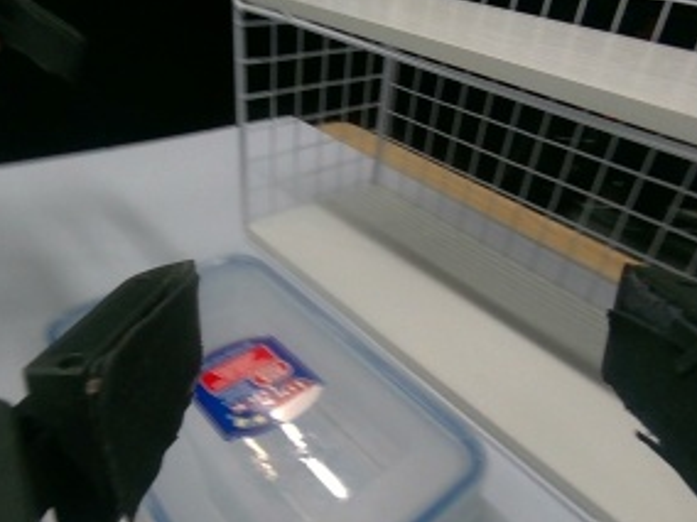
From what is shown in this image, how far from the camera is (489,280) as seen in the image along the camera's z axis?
418 millimetres

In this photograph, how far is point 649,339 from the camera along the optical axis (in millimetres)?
81

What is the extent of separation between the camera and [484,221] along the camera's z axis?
0.532 meters

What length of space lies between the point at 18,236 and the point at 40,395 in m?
0.442

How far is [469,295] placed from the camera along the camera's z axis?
1.309ft

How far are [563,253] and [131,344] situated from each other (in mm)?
484

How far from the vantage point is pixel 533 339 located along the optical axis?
36.3 cm

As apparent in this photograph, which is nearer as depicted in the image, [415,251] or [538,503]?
[538,503]

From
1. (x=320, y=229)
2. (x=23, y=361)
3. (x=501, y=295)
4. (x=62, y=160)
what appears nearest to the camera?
(x=23, y=361)

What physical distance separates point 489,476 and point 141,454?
256mm

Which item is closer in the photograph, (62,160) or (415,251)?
(415,251)

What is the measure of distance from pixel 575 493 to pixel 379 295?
0.590 feet

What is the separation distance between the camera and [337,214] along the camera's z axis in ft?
1.603

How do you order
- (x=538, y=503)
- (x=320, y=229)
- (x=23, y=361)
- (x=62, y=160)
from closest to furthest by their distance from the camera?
(x=538, y=503), (x=23, y=361), (x=320, y=229), (x=62, y=160)

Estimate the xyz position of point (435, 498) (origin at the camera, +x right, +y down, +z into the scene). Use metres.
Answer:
(0.033, 0.089, 0.198)

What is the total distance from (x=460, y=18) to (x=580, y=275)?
0.822ft

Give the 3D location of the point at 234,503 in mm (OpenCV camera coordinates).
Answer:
(-41, 87, 188)

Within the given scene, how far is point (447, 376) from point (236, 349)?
0.460ft

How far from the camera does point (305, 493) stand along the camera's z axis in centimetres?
19.4

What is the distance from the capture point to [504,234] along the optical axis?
512 mm

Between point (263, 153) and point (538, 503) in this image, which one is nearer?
point (538, 503)

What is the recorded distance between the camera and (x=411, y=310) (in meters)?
0.380

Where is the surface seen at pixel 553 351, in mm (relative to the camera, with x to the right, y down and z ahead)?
(137, 61, 353)
